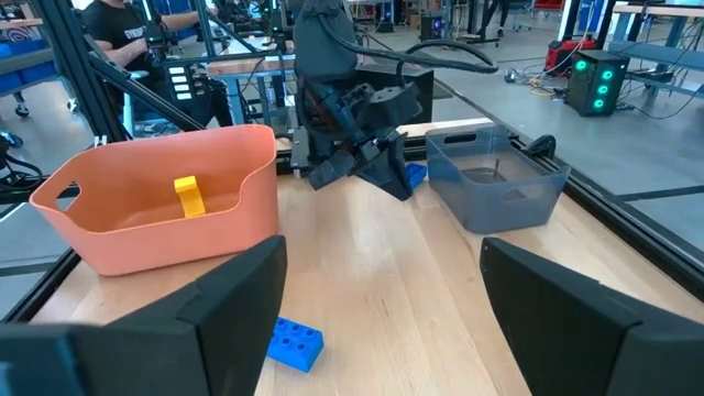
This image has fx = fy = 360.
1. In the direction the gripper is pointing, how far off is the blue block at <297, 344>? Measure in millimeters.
roughly 155mm
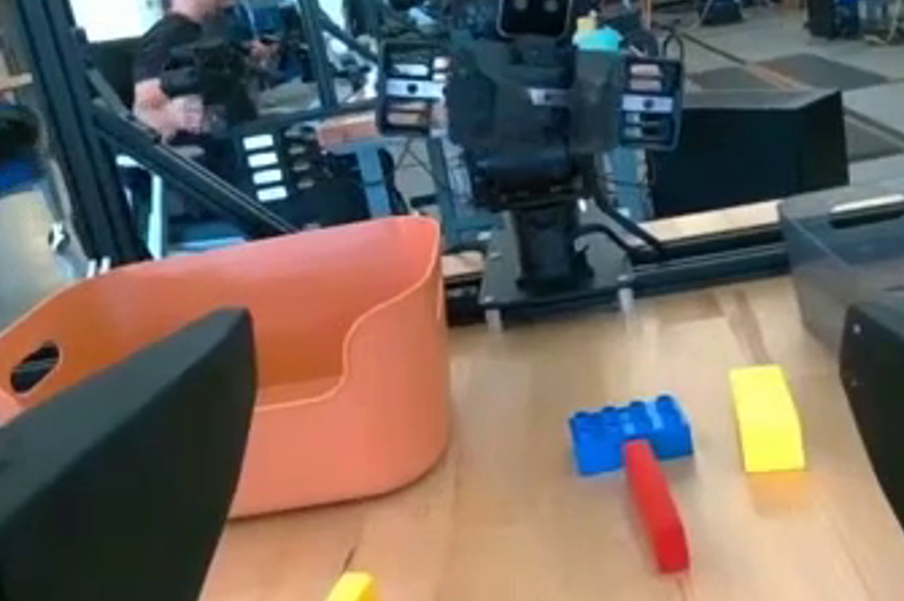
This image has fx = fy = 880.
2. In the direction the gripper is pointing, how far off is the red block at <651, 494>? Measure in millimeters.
roughly 249mm
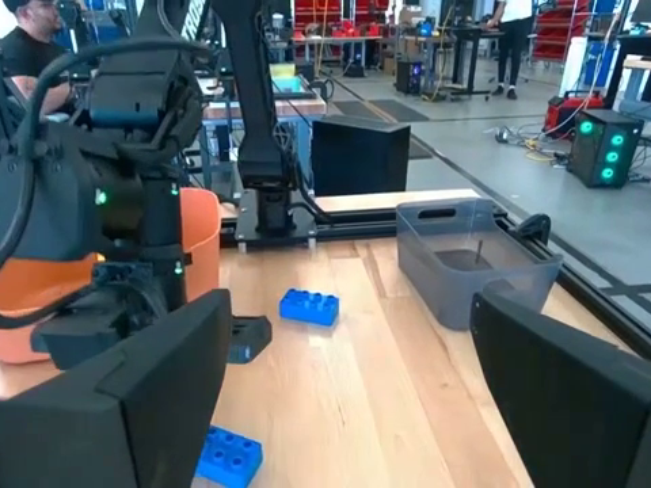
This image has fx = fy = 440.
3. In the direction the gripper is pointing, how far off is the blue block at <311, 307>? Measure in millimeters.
roughly 350mm
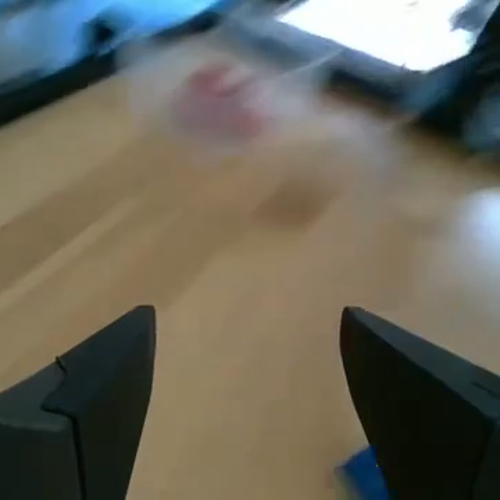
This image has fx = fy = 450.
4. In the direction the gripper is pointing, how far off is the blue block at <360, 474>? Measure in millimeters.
roughly 112mm
